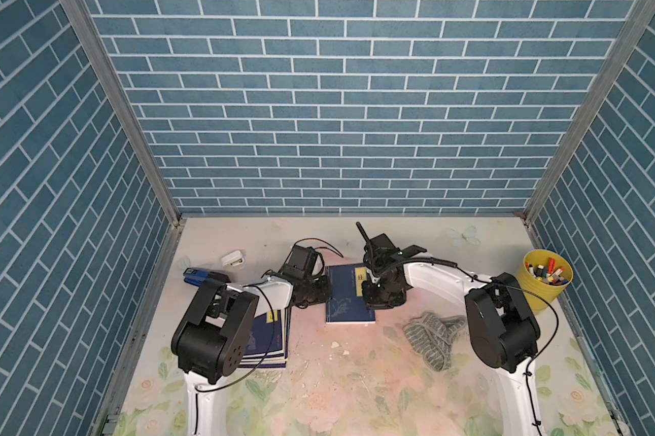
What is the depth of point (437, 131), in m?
1.030
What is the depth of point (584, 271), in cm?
100.4
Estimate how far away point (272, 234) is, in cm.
118.7
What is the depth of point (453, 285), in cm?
63.3
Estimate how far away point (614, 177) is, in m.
0.906
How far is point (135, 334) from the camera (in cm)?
101.5
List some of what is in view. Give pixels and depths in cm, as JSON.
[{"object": "pens in cup", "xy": [548, 274], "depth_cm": 96.0}]
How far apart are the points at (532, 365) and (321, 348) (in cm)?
49.7
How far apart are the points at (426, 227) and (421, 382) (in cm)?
51.7
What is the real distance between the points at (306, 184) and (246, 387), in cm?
61.8
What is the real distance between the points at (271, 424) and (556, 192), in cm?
104.3
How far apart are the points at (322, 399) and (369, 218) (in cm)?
61.4
